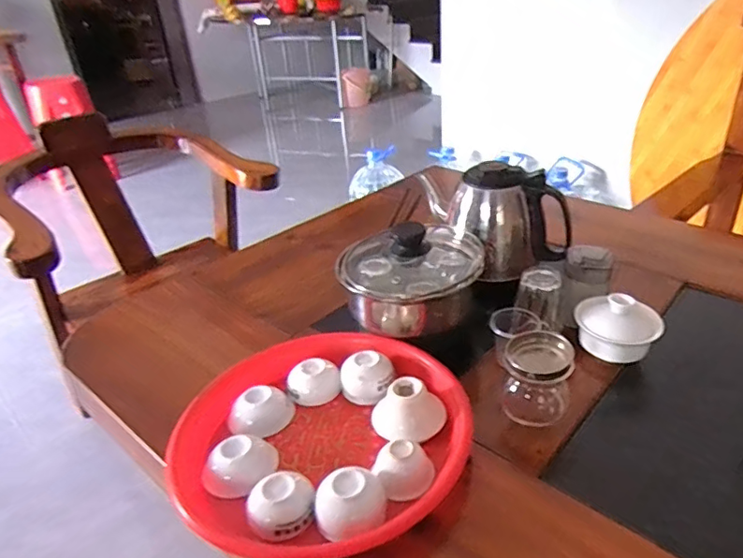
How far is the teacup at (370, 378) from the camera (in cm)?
54.6
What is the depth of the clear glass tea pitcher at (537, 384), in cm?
51.1
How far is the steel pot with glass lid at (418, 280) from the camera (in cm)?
63.2
